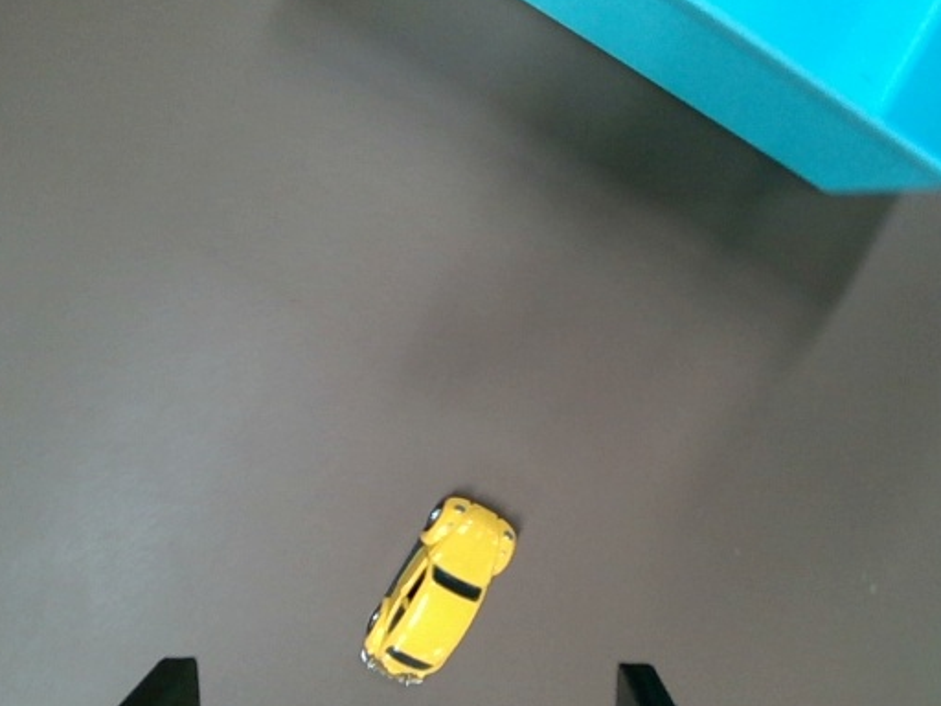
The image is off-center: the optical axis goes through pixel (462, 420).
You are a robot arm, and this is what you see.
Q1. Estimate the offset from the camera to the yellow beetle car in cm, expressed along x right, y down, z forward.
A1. [-1.8, 10.0, 37.4]

